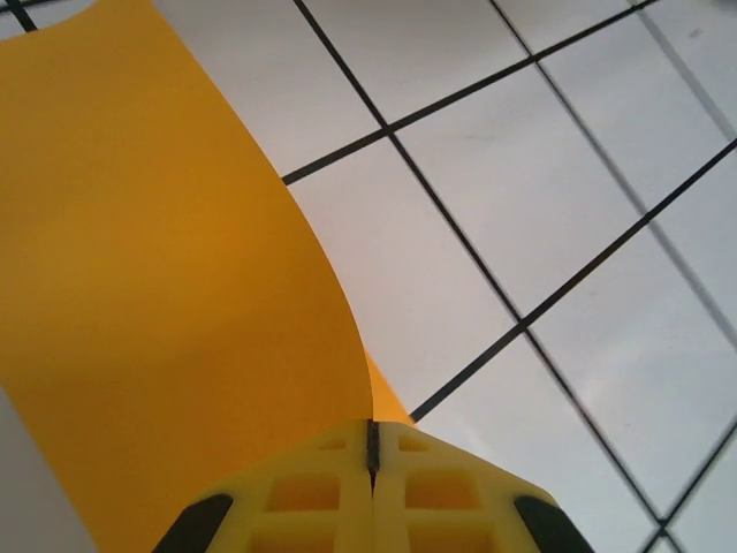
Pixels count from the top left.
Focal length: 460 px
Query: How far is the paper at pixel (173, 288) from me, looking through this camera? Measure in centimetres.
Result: 15.0 centimetres
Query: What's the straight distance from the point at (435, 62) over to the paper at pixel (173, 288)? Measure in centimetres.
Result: 15.5 centimetres
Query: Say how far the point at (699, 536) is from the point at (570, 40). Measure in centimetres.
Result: 24.6 centimetres
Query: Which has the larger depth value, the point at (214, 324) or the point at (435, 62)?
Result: the point at (435, 62)
